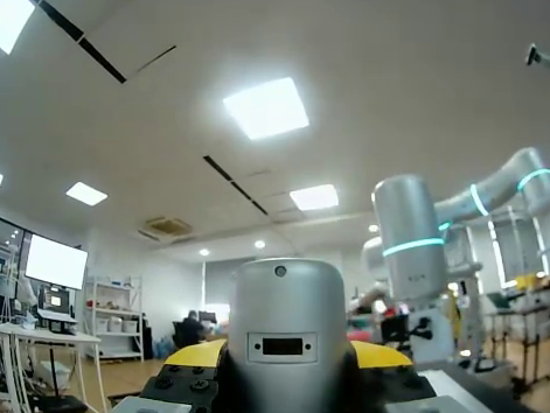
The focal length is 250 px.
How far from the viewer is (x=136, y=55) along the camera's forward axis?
141.2 centimetres

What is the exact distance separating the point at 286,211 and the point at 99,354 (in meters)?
4.150

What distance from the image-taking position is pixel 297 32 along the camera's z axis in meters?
1.429

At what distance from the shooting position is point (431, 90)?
1752mm

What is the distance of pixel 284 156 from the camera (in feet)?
9.060

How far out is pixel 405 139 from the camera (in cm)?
240.4

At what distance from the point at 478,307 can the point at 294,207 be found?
2924 millimetres

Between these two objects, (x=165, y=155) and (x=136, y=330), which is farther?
(x=136, y=330)

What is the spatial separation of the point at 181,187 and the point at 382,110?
259.0 cm

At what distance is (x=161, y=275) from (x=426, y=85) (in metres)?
5.755

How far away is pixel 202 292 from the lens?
5693mm

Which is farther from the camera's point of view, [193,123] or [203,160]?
[203,160]

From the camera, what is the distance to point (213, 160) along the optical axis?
2.744 meters

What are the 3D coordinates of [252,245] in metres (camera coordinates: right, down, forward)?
(-0.462, 0.804, 5.070)

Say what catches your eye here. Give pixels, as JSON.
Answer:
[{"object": "probe", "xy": [287, 382]}]

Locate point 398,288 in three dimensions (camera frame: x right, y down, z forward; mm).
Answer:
(179, 116, 313)

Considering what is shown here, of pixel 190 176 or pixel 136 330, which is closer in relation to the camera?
pixel 190 176

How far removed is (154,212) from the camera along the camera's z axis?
3.774 metres
